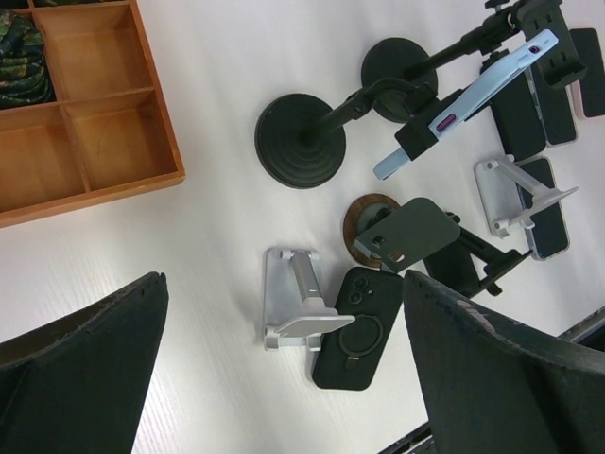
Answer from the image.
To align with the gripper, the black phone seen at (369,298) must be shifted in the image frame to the left.
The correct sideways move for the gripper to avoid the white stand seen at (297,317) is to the left.
